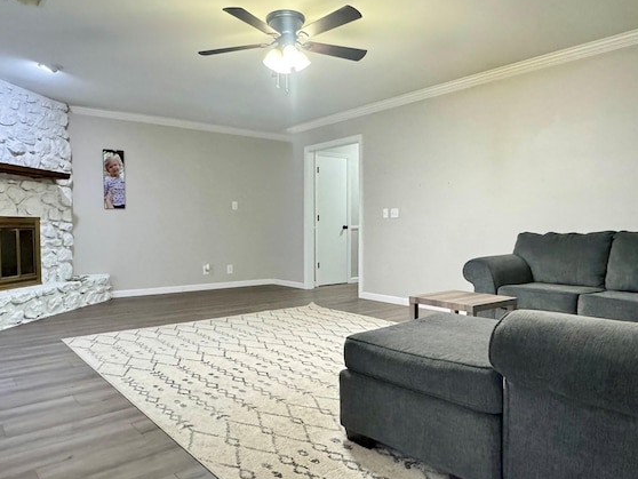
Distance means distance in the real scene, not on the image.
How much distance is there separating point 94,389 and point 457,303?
7.39 feet

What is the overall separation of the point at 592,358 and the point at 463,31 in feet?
9.49

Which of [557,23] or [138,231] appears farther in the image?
[138,231]

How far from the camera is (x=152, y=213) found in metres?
5.98

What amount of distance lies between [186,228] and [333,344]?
3569 mm

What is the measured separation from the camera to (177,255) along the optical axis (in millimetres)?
6201

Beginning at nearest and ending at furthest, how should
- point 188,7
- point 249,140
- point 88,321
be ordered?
1. point 188,7
2. point 88,321
3. point 249,140

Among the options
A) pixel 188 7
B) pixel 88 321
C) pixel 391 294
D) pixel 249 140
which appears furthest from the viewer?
pixel 249 140

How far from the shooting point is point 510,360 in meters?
1.31

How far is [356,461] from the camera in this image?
1.74m

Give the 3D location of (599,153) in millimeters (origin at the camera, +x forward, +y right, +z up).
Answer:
(3688, 2290, 699)

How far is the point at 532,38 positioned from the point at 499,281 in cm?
191

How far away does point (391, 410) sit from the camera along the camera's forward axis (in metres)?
1.69

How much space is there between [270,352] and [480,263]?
178 cm

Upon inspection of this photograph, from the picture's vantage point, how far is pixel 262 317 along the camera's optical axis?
4495 mm

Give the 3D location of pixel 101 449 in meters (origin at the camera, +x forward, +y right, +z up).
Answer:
(1.84, -0.91, -0.88)

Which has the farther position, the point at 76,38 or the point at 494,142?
the point at 494,142

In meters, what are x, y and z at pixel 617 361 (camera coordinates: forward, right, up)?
(1.12, 0.74, -0.30)

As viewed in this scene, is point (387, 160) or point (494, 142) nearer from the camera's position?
point (494, 142)

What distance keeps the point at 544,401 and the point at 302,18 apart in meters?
2.70

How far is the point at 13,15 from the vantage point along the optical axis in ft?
9.78

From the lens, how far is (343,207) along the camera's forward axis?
23.6 ft

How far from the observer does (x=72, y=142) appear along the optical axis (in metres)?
5.36
